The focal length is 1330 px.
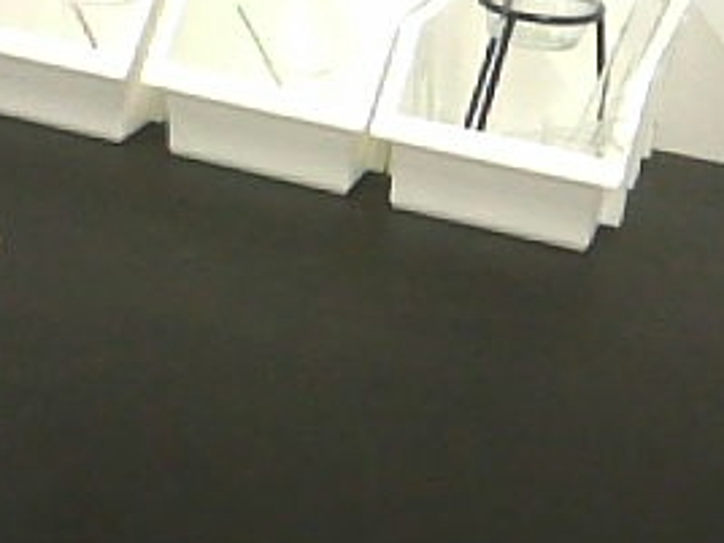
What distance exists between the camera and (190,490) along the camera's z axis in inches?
22.10

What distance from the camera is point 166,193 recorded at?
2.722ft

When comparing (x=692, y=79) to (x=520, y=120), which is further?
(x=692, y=79)

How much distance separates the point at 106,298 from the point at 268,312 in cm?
8.6

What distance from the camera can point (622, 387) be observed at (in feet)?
2.222

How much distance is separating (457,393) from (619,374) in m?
0.093

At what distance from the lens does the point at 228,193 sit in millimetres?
839

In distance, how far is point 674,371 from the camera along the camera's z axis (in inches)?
27.55

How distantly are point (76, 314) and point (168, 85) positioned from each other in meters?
0.216

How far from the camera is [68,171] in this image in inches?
33.19

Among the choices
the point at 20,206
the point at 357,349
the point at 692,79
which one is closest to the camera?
the point at 357,349

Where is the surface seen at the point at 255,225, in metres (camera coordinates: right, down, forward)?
(-0.064, -0.027, 0.800)

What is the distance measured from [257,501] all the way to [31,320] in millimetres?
183

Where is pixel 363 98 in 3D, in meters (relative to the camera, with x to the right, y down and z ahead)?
(0.001, -0.105, 0.821)

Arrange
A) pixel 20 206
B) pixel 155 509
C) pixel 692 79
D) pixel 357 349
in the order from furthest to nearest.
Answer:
1. pixel 692 79
2. pixel 20 206
3. pixel 357 349
4. pixel 155 509

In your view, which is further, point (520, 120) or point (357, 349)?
point (520, 120)

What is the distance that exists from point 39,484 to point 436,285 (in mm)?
284

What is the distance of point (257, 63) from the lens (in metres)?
0.915

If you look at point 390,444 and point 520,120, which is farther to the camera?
point 520,120

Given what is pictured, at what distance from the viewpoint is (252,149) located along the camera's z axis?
0.867 metres

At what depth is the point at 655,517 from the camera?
1.908 ft

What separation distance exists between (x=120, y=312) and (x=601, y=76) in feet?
1.182

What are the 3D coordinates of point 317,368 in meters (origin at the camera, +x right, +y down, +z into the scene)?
(-0.022, 0.049, 0.660)
